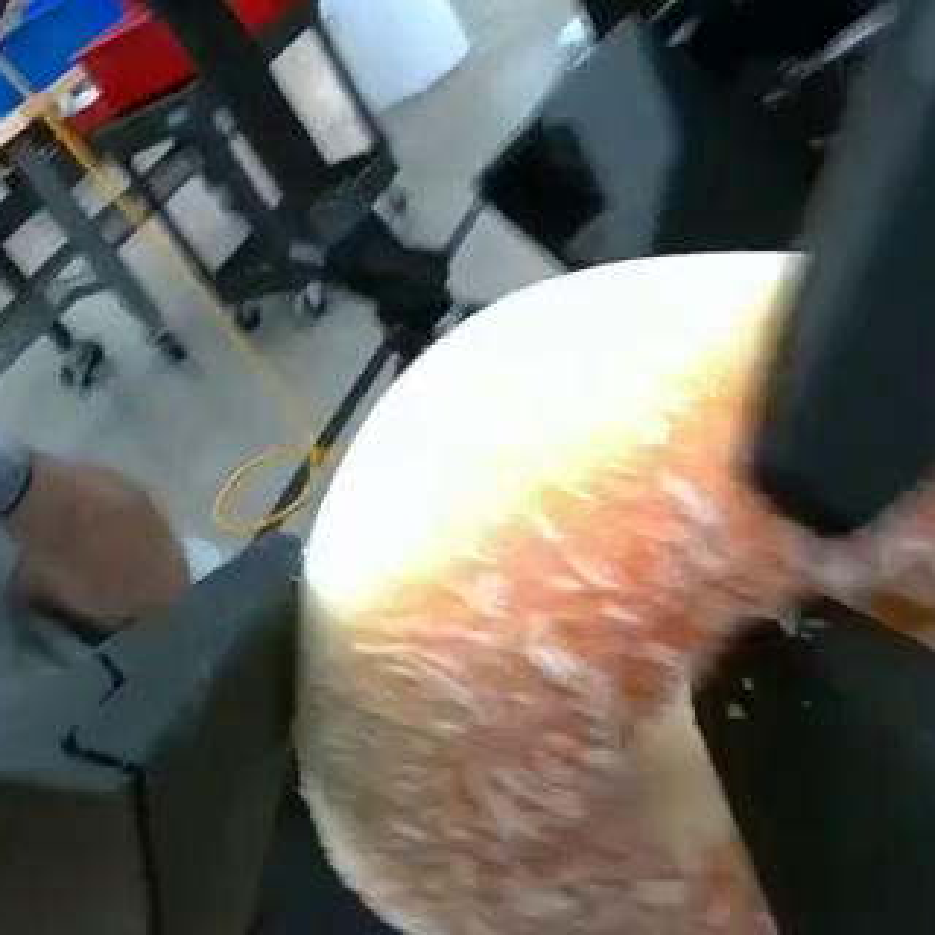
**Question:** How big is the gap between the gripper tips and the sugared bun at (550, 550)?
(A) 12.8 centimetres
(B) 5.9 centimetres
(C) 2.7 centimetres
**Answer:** C

